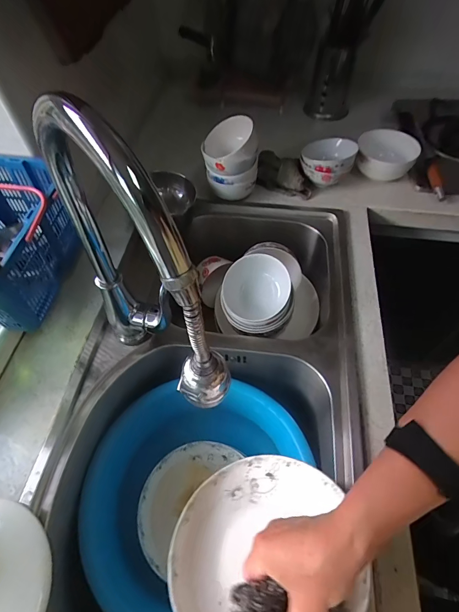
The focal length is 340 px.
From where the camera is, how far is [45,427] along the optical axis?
18.63 inches

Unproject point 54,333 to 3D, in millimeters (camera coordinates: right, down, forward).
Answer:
(-288, 46, 560)

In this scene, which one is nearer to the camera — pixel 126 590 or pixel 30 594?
pixel 30 594

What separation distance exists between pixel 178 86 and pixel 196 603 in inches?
44.45

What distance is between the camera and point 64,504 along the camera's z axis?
445mm

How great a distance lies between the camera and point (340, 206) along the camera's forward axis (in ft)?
2.354

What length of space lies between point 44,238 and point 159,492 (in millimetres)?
441

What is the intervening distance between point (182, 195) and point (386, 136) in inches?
19.66

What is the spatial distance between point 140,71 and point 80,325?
0.830 m

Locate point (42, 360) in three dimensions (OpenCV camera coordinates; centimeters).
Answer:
(-29.4, 8.5, 53.6)

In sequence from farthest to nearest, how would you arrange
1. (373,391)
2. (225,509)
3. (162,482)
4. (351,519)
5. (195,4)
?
1. (195,4)
2. (162,482)
3. (373,391)
4. (225,509)
5. (351,519)

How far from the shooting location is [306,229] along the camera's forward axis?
0.696 meters

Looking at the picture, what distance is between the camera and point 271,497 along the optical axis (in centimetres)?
41.7

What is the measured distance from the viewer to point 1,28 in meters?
0.406

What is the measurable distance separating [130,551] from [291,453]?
0.902ft

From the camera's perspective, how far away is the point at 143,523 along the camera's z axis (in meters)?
0.525

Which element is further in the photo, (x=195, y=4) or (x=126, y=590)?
(x=195, y=4)

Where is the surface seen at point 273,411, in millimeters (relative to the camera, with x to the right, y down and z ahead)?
(71, 173, 557)

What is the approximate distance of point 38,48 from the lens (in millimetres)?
419

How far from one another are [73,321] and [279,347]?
1.124ft

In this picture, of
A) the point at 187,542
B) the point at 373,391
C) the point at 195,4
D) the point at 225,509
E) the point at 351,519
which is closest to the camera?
the point at 351,519

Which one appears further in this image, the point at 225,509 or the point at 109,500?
the point at 109,500

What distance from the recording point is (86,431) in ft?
1.634
